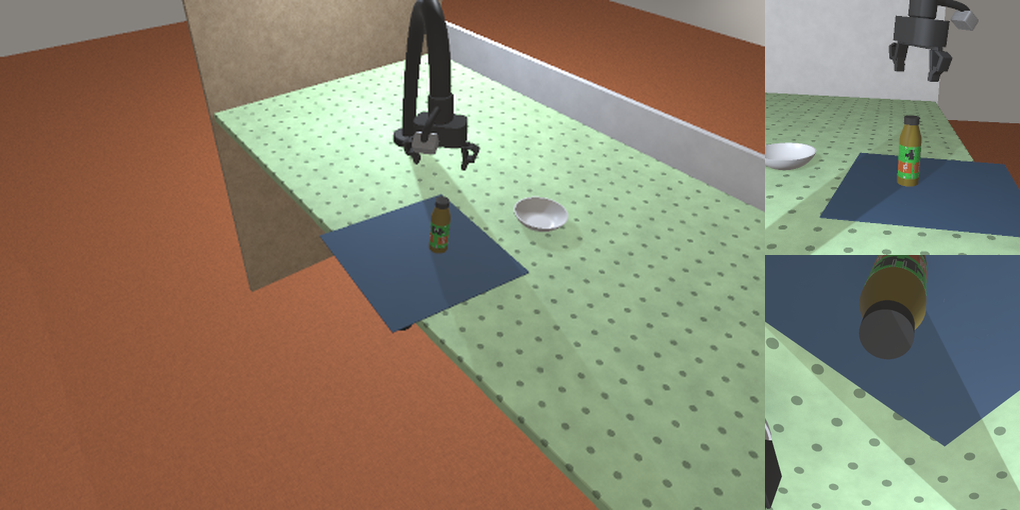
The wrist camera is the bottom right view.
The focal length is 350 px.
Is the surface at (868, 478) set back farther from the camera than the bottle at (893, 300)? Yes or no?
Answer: yes
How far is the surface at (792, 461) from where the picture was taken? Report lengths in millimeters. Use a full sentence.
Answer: The surface at (792, 461) sits 454 millimeters from the camera.
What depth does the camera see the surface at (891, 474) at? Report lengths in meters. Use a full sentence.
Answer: The depth of the surface at (891, 474) is 0.453 meters.
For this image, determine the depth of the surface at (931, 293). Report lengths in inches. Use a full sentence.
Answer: From the viewpoint of this photo, the surface at (931, 293) is 12.3 inches away.
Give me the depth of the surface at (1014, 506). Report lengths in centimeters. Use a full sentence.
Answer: In this image, the depth of the surface at (1014, 506) is roughly 46.9 centimeters.
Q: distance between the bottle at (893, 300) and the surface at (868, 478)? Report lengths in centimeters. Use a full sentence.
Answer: The estimated distance from the surface at (868, 478) to the bottle at (893, 300) is 31.5 centimeters.
